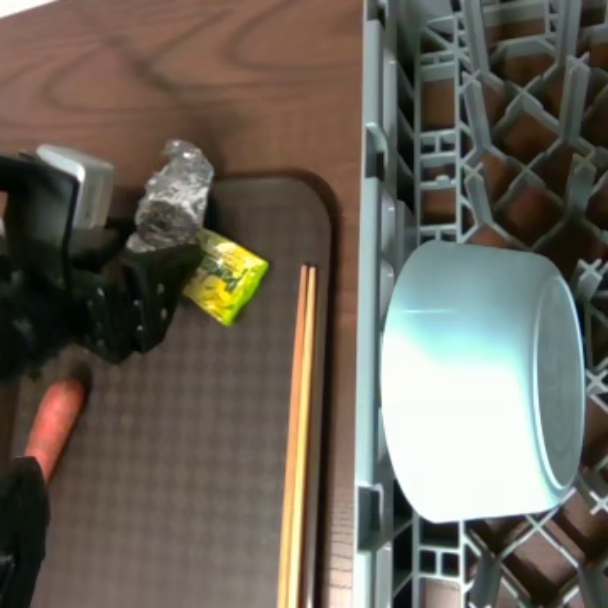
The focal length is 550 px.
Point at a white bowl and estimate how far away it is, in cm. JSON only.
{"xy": [483, 402], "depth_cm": 18.2}
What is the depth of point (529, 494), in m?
0.195
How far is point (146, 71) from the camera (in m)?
0.489
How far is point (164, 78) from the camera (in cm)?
48.0
